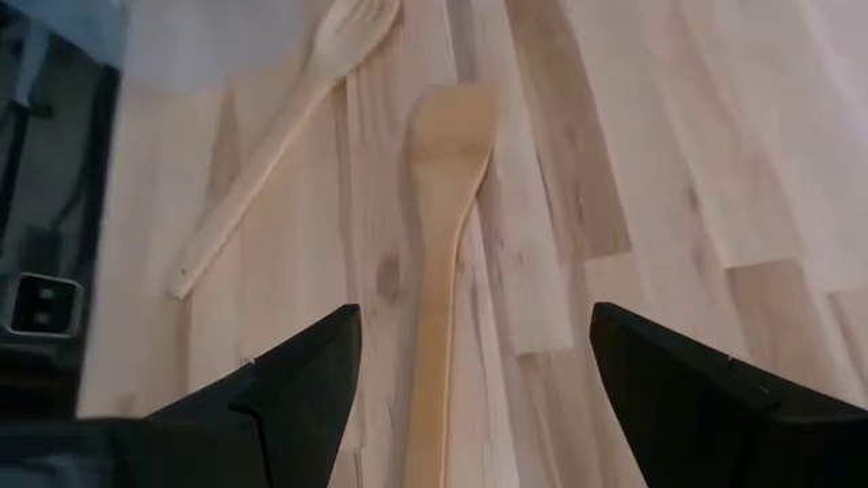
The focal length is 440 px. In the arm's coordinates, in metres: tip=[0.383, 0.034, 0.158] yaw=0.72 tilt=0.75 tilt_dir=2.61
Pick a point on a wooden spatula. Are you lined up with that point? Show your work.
Wooden spatula: pixel (453, 129)
Where the gripper would land if lowered straight down: (539, 367)
Offset right in the image ≈ -0.047 m
Offset up in the image ≈ 0.163 m
Image right, in the arm's axes = (cos(yaw), sin(yaw)) = (cos(0.72), sin(0.72)) = (0.752, 0.659)
Image up, in the arm's axes = (-sin(yaw), cos(yaw)) = (-0.659, 0.752)
Move = offset right · image right + offset up · image up = -0.047 · (0.752, 0.659) + 0.163 · (-0.659, 0.752) = (-0.143, 0.092) m
New position = tip + move = (0.383, 0.034) + (-0.143, 0.092) = (0.240, 0.126) m
Distance to move = √((-0.143)² + 0.092²) = 0.170 m
Lined up (within 0.02 m)? 0.170 ≥ 0.02, so no
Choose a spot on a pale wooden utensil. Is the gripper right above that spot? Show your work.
Pale wooden utensil: pixel (357, 21)
Where the gripper would land if lowered straight down: (539, 367)
Offset right in the image ≈ -0.124 m
Offset up in the image ≈ 0.277 m
Image right, in the arm's axes = (cos(yaw), sin(yaw)) = (cos(0.72), sin(0.72)) = (0.752, 0.659)
Image up, in the arm's axes = (-sin(yaw), cos(yaw)) = (-0.659, 0.752)
Move = offset right · image right + offset up · image up = -0.124 · (0.752, 0.659) + 0.277 · (-0.659, 0.752) = (-0.276, 0.127) m
New position = tip + move = (0.383, 0.034) + (-0.276, 0.127) = (0.107, 0.161) m
Distance to move = √((-0.276)² + 0.127²) = 0.304 m
Lined up (within 0.02 m)? 0.304 ≥ 0.02, so no
